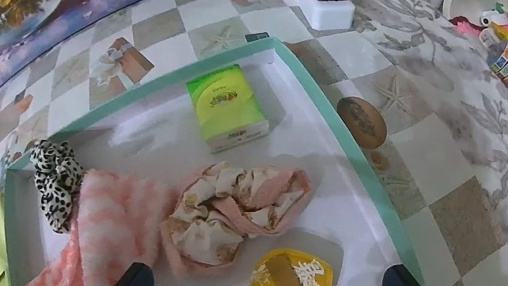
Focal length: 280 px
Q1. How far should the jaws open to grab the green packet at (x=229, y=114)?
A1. 4.5 cm

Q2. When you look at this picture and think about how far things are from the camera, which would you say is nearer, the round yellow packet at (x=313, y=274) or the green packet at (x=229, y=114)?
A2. the round yellow packet

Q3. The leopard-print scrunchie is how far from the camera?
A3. 16.1 cm

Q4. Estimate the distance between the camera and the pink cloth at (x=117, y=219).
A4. 14.7 cm

